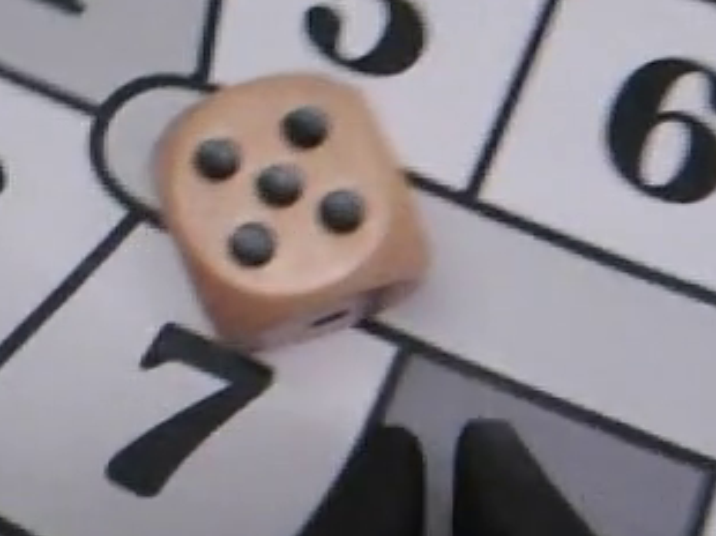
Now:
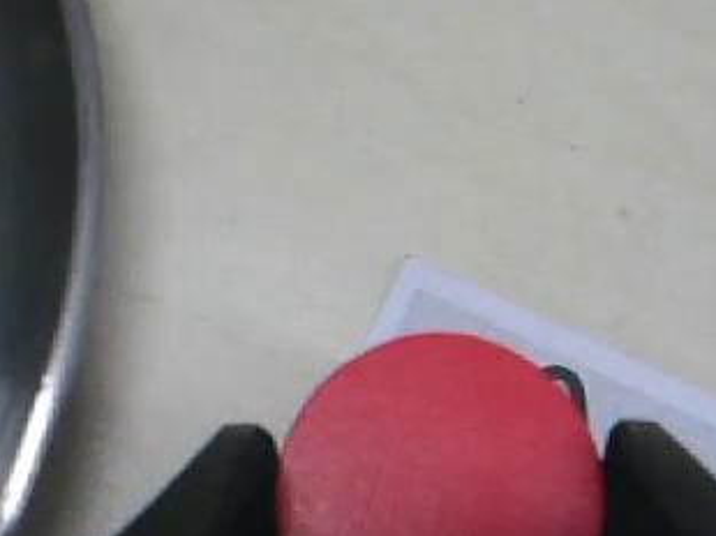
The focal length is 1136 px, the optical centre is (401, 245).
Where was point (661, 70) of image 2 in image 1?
out of view
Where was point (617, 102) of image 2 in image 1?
out of view
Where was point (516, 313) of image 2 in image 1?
out of view
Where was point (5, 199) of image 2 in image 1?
out of view
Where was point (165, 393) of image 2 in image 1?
out of view
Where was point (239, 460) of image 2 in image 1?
on the gripper
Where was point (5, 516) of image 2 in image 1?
out of view
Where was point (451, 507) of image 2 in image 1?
out of view
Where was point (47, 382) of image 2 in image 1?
out of view
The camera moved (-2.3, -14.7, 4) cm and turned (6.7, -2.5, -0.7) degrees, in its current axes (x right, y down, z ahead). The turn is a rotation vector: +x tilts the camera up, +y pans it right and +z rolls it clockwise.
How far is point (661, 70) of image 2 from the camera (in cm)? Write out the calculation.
Match in image 1: out of view, so can't triangulate
Estimated depth ~ 19.3 cm
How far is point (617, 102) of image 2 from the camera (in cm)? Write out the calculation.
Match in image 1: out of view, so can't triangulate
Estimated depth ~ 19.1 cm
